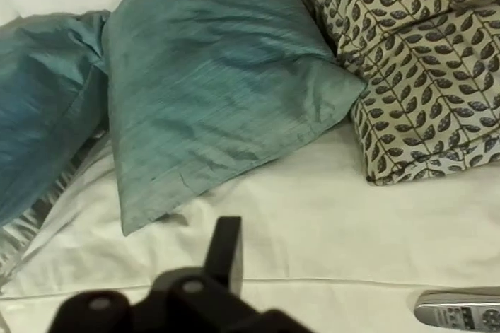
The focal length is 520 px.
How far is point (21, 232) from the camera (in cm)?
89.2
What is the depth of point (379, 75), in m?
0.650
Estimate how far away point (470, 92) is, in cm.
58.8
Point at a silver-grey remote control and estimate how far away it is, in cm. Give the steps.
Location: (479, 310)
Edges: (485, 331), (488, 288)
Size in the image = sqrt((488 - 485)^2 + (331 - 288)^2) = 43 px
Actual size ≈ 4.8 cm
Distance from the camera = focal length * actual size / size in the image = 520 * 4.8 / 43 = 58.0 cm
